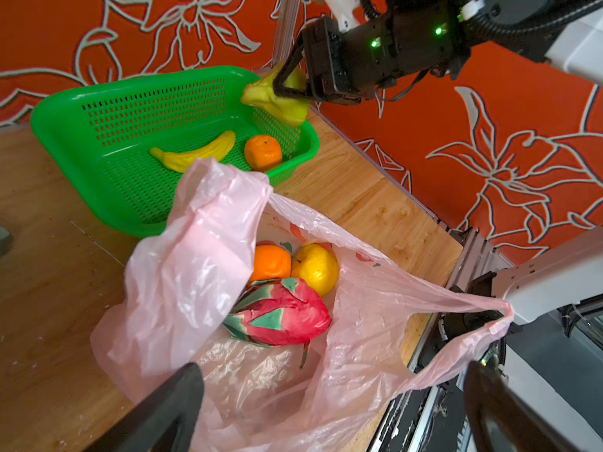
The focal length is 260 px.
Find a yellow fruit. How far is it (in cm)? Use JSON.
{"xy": [178, 161], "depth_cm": 47.1}
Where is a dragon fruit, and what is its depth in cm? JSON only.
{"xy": [279, 313], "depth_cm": 34.0}
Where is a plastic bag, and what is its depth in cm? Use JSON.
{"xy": [264, 394], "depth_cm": 35.1}
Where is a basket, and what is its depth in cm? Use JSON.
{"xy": [97, 125], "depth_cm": 42.3}
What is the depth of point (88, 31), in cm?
43.6
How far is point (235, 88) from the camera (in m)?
0.568
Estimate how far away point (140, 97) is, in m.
0.450
